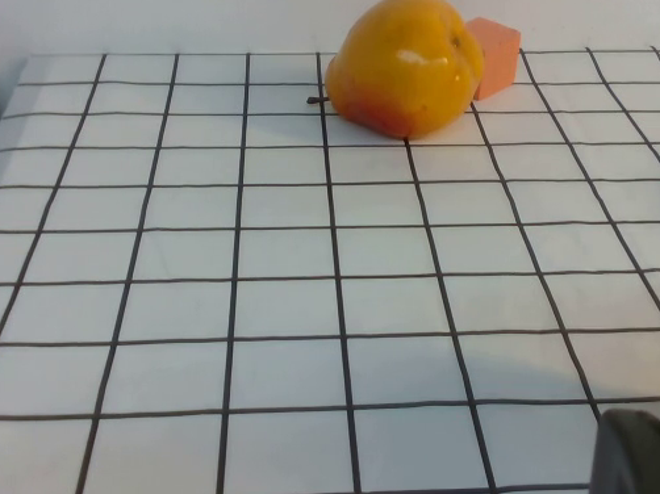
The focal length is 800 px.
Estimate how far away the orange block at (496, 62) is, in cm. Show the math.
Real size ≈ 4.5 cm
Edge pixels: (492, 21), (500, 90)
Size in the image = √((500 - 492)² + (90 - 21)²) = 69 px
Distance from the camera = focal length × real size / size in the image = 800 × 4.5 / 69 = 52.2 cm
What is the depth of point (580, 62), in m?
0.577
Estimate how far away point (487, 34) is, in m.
0.521
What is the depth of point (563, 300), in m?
0.377
